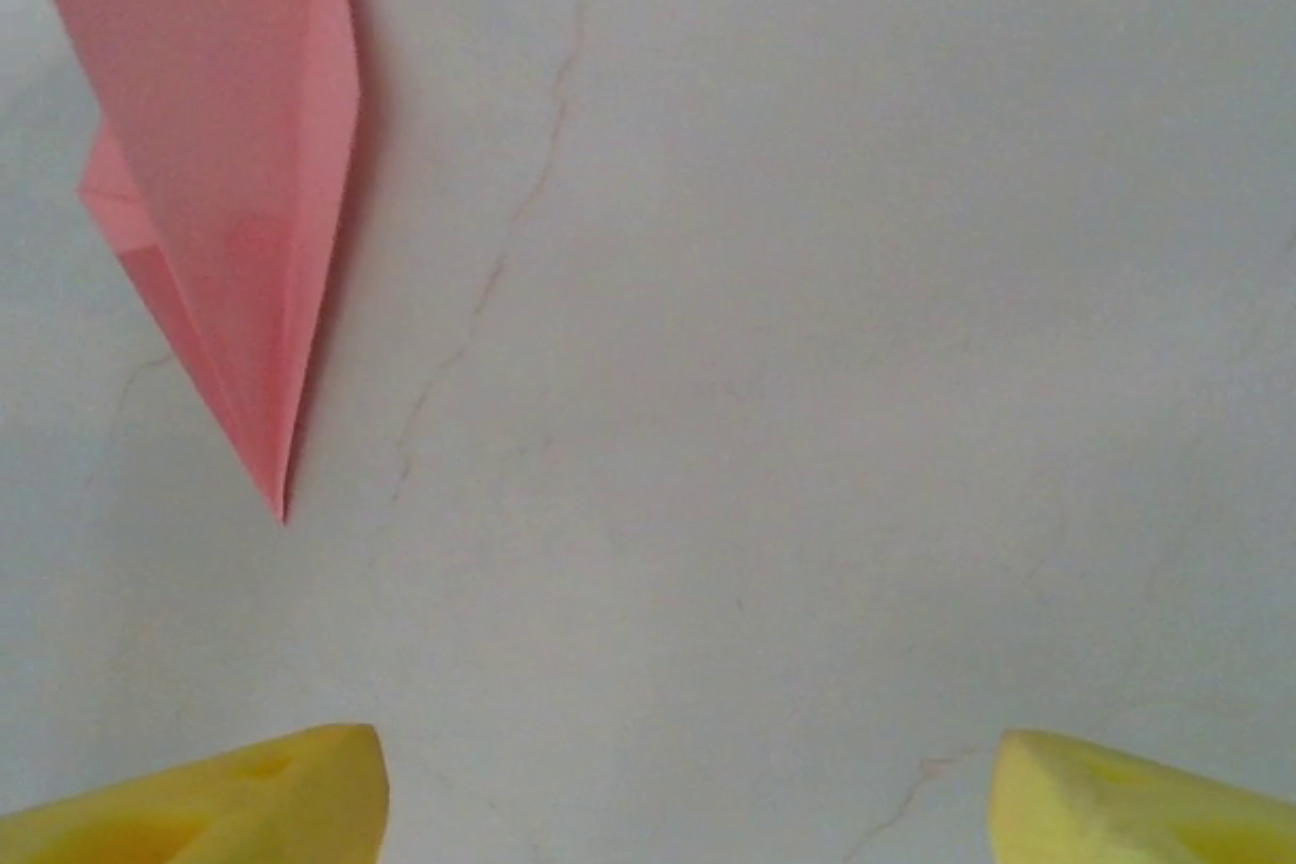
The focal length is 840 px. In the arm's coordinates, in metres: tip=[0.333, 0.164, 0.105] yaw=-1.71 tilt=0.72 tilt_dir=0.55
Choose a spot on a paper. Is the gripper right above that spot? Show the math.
Paper: pixel (220, 64)
Spot straight below the gripper: (900, 660)
Error right in the picture ≈ -0.205 m
Error up in the picture ≈ 0.173 m
Picture right, in the arm's axes = (cos(yaw), sin(yaw)) = (cos(-1.71), sin(-1.71)) = (-0.139, -0.990)
Picture up, in the arm's axes = (-sin(yaw), cos(yaw)) = (0.990, -0.139)
Move = error right × picture right + error up × picture up = -0.205 × (-0.139, -0.990) + 0.173 × (0.990, -0.139) = (0.200, 0.179) m
New position = tip + move = (0.333, 0.164) + (0.200, 0.179) = (0.533, 0.343) m
Distance to move = √(0.200² + 0.179²) = 0.268 m
Lined up (within 0.02 m)? 0.268 ≥ 0.02, so no
